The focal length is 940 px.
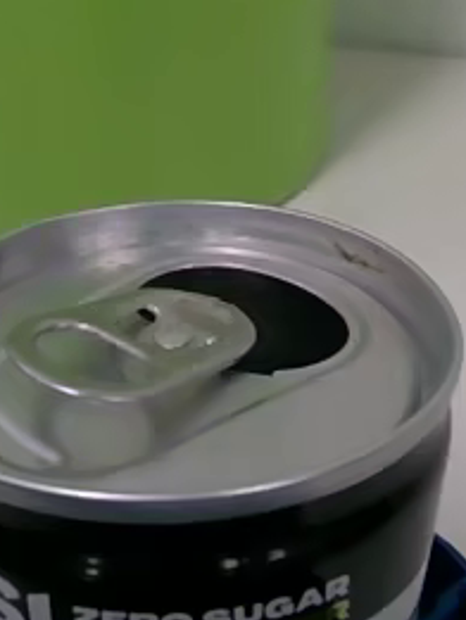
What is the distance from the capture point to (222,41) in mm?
243

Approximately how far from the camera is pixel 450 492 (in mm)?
203

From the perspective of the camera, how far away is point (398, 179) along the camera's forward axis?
30.0cm

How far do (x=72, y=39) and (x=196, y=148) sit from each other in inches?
1.84

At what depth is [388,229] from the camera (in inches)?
11.00

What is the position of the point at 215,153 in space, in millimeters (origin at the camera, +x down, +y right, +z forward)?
(-44, -5, 262)

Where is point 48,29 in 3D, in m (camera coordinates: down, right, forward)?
(-0.071, -0.047, 0.230)

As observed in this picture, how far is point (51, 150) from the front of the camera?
0.25 meters

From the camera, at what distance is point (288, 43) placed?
259 millimetres

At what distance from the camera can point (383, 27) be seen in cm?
36.7

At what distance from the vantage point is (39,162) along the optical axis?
0.26 metres

